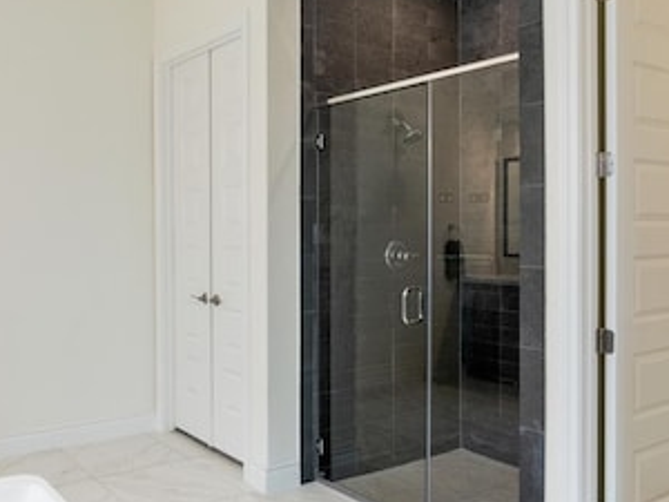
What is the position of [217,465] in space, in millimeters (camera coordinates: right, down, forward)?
(-659, 1180, 3662)

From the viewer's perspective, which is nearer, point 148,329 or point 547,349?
point 547,349

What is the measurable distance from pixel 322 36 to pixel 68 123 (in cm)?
154

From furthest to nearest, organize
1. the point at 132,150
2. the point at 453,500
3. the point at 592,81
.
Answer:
1. the point at 132,150
2. the point at 453,500
3. the point at 592,81

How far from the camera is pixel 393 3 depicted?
3878mm

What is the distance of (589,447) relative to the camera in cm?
253

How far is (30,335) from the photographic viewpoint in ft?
11.8

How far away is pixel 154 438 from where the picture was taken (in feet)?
13.1

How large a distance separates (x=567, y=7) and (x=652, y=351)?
1.26 metres

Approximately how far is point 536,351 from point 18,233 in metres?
2.68

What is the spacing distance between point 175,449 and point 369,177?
1.93 m

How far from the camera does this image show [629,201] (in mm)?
2589

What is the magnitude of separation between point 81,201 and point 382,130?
179cm

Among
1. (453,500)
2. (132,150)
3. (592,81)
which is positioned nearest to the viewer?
(592,81)

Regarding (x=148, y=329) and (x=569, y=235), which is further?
(x=148, y=329)

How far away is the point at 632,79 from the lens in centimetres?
259

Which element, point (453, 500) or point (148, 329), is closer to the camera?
point (453, 500)

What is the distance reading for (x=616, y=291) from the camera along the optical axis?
2552mm

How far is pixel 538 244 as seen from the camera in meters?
2.60

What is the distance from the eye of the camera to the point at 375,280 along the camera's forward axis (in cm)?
347

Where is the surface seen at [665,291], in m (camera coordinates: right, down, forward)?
(1.17, 0.14, 2.79)

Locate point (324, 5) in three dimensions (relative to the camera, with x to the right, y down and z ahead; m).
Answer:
(-0.07, -1.27, 3.50)

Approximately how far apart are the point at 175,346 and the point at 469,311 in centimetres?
183
